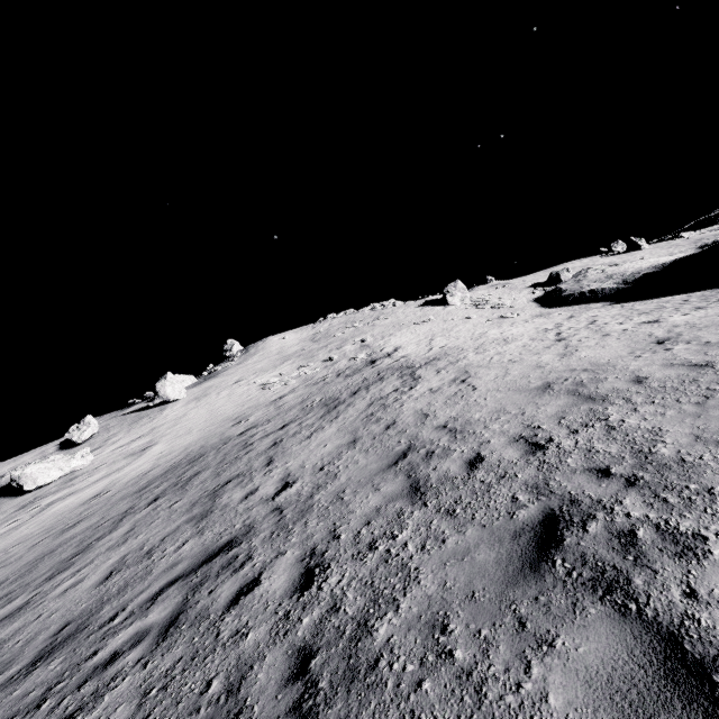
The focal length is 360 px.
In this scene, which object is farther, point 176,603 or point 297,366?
point 297,366

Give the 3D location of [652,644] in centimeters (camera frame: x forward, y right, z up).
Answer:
(243, 198, -192)

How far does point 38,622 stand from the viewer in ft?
23.1

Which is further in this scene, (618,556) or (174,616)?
(174,616)

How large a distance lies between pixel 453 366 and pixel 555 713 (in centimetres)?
1331

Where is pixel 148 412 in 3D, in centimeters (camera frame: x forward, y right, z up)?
(2967, -1739, -440)

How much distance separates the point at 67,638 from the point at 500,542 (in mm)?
7130

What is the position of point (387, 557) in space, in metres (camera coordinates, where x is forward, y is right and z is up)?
(4.66, 0.36, -2.57)

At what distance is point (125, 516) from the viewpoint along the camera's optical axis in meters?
11.4

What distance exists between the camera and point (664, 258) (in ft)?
115

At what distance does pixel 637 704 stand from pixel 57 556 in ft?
44.6

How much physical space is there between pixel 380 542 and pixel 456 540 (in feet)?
3.75

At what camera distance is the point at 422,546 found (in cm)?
461

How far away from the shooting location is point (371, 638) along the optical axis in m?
3.47

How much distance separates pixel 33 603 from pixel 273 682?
8190 mm

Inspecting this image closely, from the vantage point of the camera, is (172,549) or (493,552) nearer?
(493,552)

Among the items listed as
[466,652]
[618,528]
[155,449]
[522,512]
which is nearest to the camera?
[466,652]

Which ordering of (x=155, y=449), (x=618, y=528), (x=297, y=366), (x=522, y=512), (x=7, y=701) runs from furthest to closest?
(x=297, y=366) → (x=155, y=449) → (x=7, y=701) → (x=522, y=512) → (x=618, y=528)

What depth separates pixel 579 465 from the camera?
4.99 meters

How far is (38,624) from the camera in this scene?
7004 millimetres

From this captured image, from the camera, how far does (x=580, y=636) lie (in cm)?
267

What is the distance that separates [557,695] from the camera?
235 centimetres

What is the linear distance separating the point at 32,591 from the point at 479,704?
11107mm
